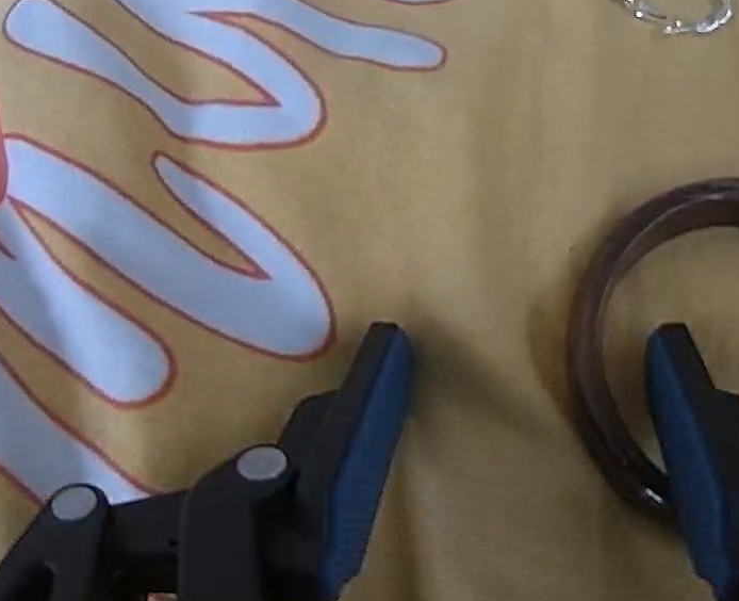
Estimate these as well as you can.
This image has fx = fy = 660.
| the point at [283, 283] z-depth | 0.118 metres |
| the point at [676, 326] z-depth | 0.104 metres |
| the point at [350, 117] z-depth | 0.131 metres |
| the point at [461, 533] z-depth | 0.100 metres |
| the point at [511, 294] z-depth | 0.115 metres |
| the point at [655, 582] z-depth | 0.094 metres |
